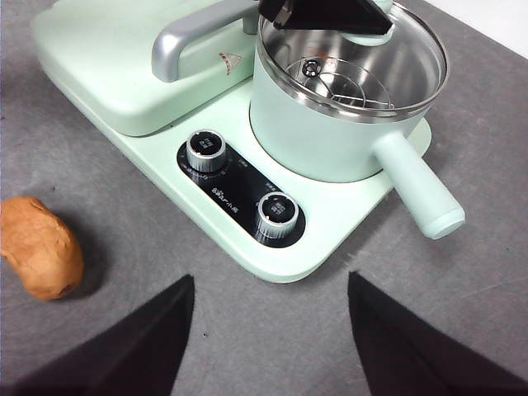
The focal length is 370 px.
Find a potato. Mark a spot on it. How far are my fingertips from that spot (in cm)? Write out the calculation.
Where the fingertips would meet: pixel (273, 286), depth ~ 12.3 cm
Potato: pixel (37, 247), depth ~ 28.0 cm
Ahead = object depth - fingertip depth = 28.0 - 12.3 = 15.7 cm
Right of the fingertips ~ -17.6 cm
Down from the fingertips ~ 0.9 cm
Straight-line distance = sqrt(ahead**2 + right**2 + down**2) = sqrt(15.7**2 + (-17.6)**2 + 0.9**2) = 23.6 cm
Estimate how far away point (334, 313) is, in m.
0.333
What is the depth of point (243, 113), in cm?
36.9
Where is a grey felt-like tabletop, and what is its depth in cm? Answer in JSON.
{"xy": [495, 273], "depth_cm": 37.9}
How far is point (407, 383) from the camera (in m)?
0.080
